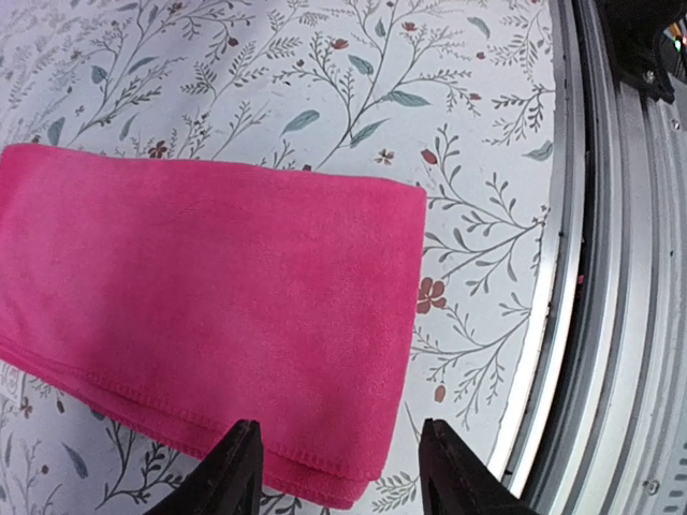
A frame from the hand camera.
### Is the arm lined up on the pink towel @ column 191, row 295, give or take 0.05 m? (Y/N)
N

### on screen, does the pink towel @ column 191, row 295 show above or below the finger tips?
above

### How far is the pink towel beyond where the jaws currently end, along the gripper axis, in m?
0.080 m

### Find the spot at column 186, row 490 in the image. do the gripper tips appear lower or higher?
higher

